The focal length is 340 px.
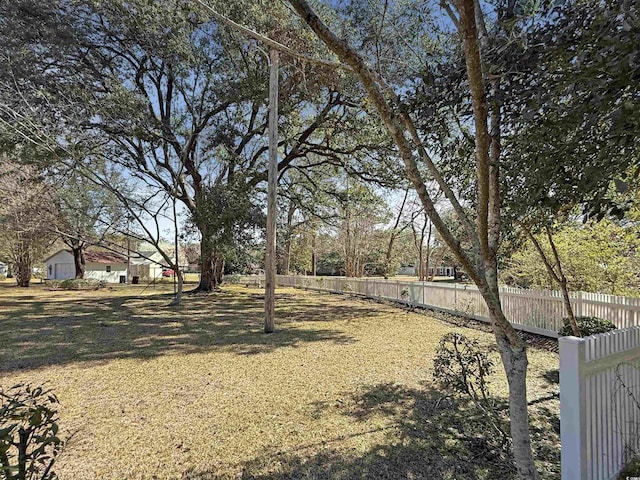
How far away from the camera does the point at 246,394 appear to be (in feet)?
12.9

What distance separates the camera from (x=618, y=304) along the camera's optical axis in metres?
5.33

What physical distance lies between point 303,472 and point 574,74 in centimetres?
289

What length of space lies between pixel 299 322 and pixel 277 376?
4.42m

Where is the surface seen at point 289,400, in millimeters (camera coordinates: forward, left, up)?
(3740, 331, -1744)

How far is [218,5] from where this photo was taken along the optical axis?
8.24 m

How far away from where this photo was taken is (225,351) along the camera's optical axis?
19.4 feet

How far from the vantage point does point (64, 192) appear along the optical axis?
13.1m

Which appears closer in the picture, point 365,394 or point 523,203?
point 523,203

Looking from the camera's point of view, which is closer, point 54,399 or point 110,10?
point 54,399

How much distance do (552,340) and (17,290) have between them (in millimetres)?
25418

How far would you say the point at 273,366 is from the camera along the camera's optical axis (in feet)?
16.5

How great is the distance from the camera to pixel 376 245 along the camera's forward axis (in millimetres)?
24953

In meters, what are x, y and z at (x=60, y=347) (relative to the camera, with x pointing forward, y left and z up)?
(6.23, 4.70, -1.95)

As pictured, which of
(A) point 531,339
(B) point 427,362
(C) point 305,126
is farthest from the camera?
(C) point 305,126

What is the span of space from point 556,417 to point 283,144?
39.6 ft

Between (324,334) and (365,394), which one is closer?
(365,394)

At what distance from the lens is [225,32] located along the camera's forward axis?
950 cm

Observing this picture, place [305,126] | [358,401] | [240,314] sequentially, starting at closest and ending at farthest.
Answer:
[358,401] < [240,314] < [305,126]

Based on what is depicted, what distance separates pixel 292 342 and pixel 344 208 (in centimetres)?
902

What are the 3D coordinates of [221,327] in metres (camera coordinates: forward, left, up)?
(8.19, 2.34, -2.08)

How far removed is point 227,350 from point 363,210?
1232cm

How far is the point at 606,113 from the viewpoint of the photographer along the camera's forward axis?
1651 millimetres
